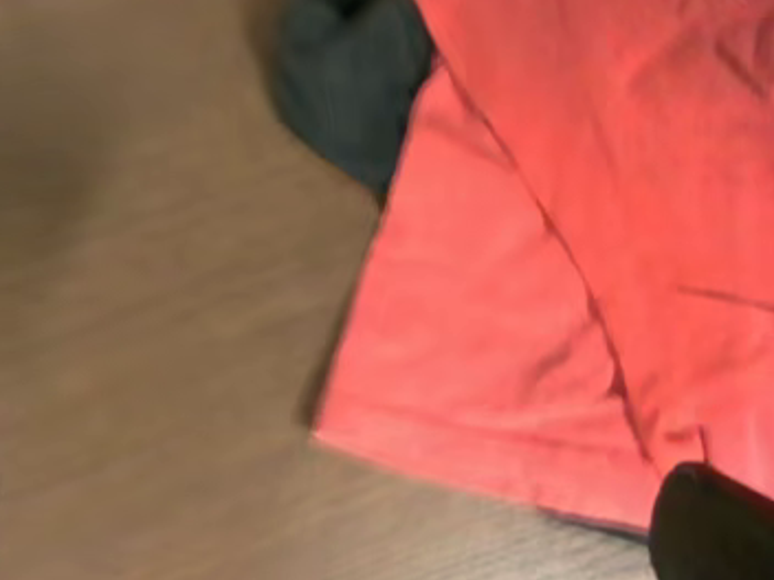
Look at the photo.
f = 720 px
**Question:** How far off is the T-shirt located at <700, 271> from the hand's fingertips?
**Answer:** 8.7 in

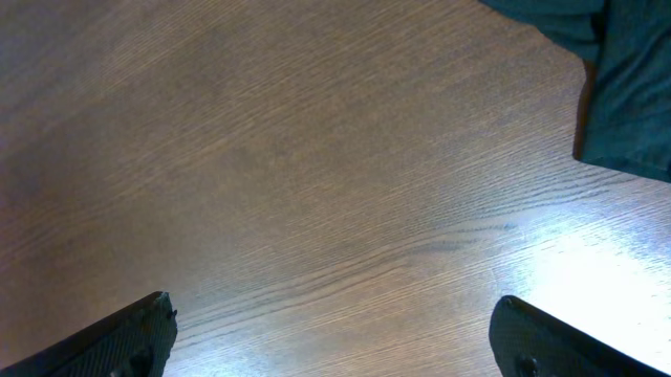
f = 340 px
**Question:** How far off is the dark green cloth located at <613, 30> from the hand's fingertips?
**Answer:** 11.4 in

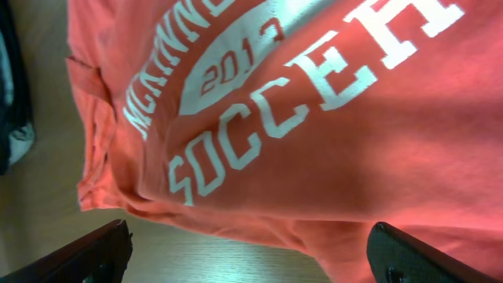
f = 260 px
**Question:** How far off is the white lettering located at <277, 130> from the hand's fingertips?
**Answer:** 3.3 in

